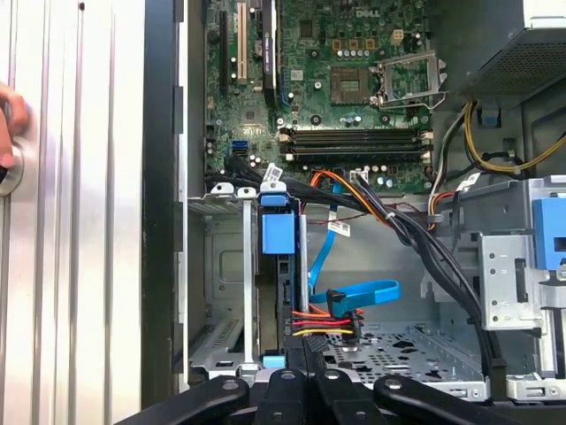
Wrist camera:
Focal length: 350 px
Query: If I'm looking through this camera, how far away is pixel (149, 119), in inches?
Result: Looks like 8.7 in.
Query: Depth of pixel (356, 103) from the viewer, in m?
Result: 0.381 m.
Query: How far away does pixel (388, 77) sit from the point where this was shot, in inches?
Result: Pixel (388, 77) sits about 14.9 in away.
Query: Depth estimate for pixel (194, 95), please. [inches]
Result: Approximately 13.2 in.
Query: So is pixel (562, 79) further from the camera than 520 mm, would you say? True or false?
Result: false
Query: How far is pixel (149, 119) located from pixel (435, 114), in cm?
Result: Roughly 31.2 cm in a straight line.
